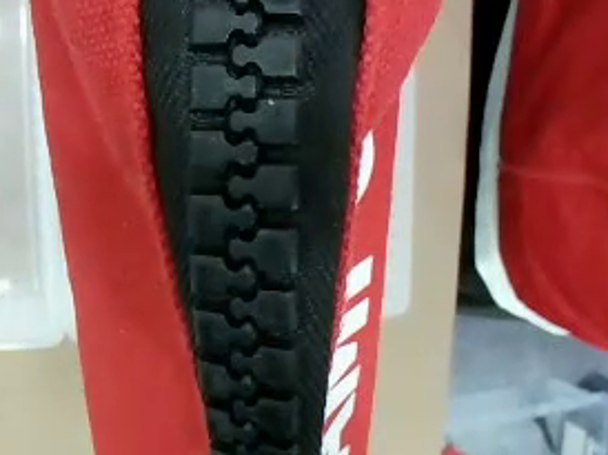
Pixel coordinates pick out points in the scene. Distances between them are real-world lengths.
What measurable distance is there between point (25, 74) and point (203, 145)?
431 mm

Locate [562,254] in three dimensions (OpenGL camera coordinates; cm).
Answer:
(19.2, -1.8, -57.9)

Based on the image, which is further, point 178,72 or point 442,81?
point 442,81

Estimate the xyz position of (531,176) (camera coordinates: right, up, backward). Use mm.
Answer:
(171, 40, -588)

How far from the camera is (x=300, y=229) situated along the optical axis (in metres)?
0.090

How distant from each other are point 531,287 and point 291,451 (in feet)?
1.870

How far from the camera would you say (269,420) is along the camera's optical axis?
9.6cm

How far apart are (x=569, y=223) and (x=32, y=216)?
1.218 feet

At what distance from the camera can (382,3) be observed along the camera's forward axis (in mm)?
94

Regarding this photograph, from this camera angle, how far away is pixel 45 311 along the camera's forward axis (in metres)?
0.462

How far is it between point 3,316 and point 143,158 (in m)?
0.405

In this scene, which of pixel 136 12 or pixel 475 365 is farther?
pixel 475 365

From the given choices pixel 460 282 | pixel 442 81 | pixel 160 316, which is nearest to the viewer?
pixel 160 316

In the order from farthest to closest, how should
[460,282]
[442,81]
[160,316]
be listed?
[460,282]
[442,81]
[160,316]

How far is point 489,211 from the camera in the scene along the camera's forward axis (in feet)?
2.163

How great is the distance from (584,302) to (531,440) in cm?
121.2

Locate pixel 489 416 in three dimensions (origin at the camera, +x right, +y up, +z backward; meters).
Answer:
(0.395, -0.392, -1.636)

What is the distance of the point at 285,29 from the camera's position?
8.5cm

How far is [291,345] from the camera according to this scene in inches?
3.67

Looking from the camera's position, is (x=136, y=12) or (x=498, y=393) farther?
(x=498, y=393)

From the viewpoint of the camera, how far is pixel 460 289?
2.449 ft

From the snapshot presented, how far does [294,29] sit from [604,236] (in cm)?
49.2

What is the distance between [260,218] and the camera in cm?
9.0
